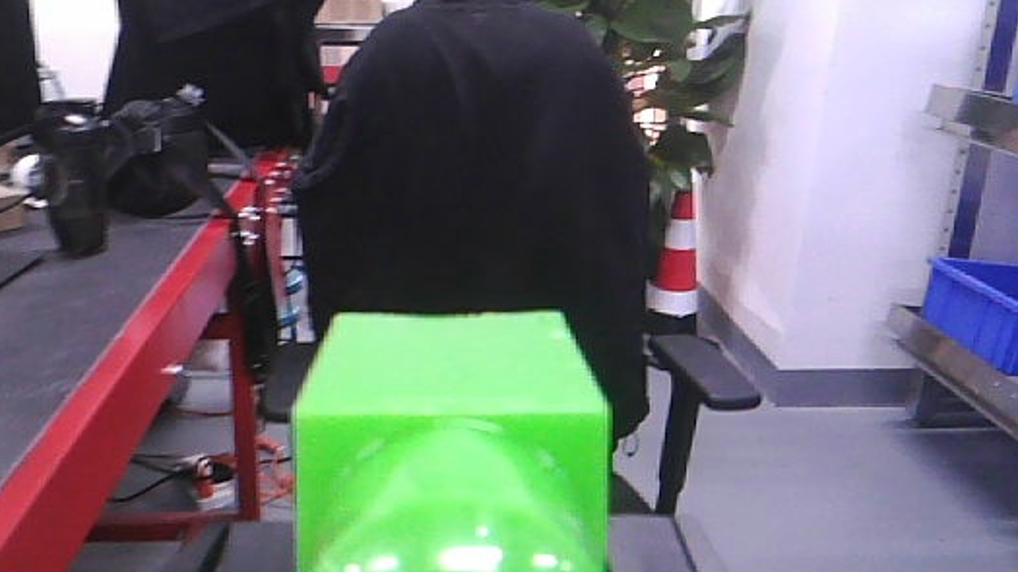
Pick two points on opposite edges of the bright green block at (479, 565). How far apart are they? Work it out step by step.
True size ≈ 2.8 cm
Opposite edges: (299, 565), (604, 565)
Size in the image = 604 - 299 = 305 px
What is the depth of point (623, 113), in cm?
144.6
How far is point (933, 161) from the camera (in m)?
2.30
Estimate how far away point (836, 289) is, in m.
2.43
